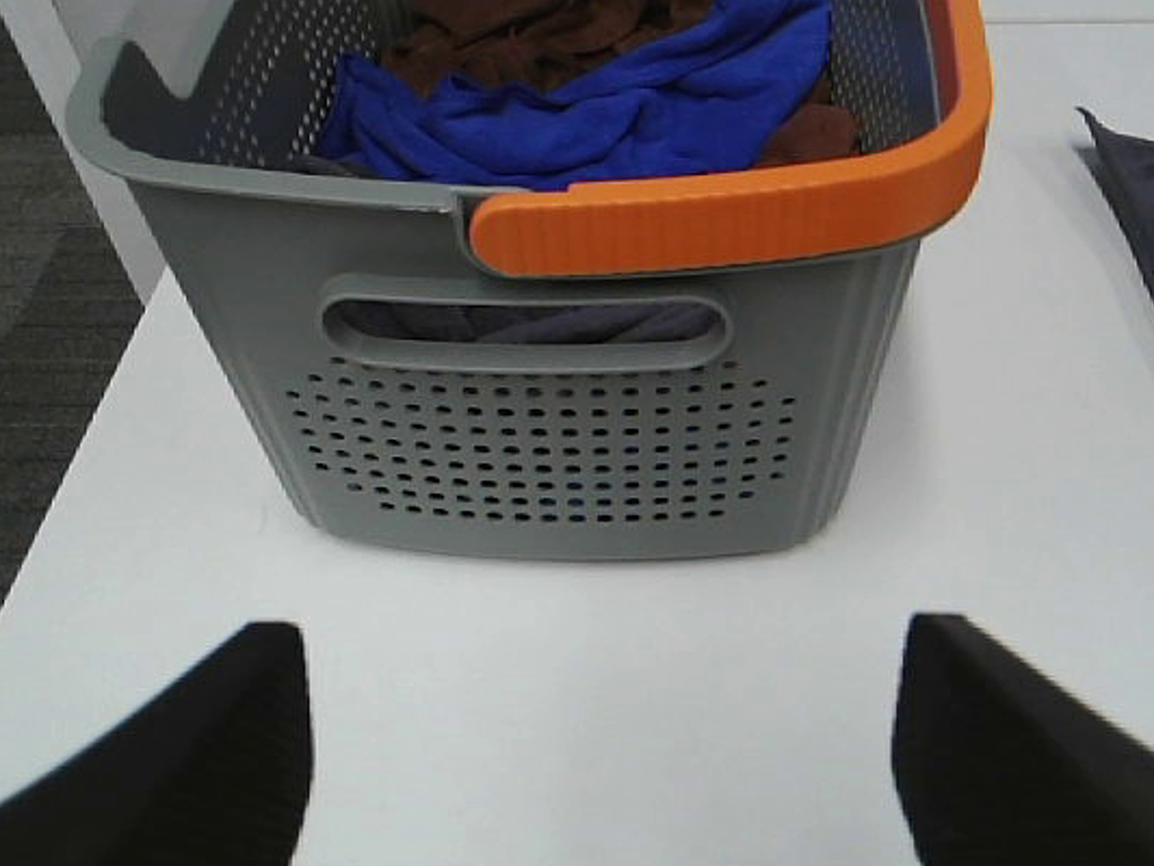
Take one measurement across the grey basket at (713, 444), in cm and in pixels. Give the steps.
True size: about 29.4 cm
Edge pixels: (100, 44), (826, 521)
Size in the image = sqrt((826 - 100)^2 + (521 - 44)^2) = 869 px
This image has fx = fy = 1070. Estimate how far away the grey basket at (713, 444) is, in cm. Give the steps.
Distance from the camera = focal length * true size / size in the image = 1070 * 29.4 / 869 = 36.2 cm
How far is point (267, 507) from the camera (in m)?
0.450
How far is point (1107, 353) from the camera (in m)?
0.492
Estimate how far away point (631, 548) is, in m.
0.408
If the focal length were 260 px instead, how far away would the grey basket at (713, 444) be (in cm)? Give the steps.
Distance from the camera = focal length * true size / size in the image = 260 * 29.4 / 869 = 8.8 cm
